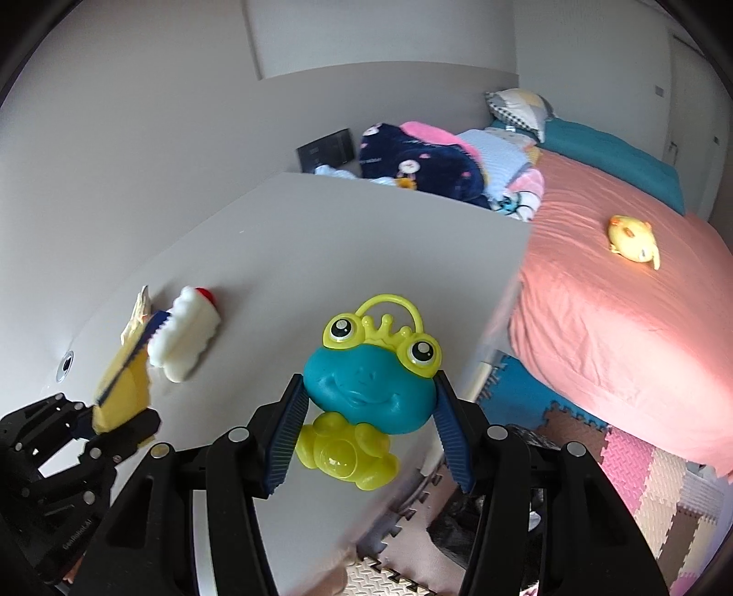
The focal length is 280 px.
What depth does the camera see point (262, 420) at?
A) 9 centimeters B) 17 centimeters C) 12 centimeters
A
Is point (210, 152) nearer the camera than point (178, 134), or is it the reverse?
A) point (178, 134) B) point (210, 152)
A
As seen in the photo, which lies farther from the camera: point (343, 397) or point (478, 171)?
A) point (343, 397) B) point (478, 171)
B
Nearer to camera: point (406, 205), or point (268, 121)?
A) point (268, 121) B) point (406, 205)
B
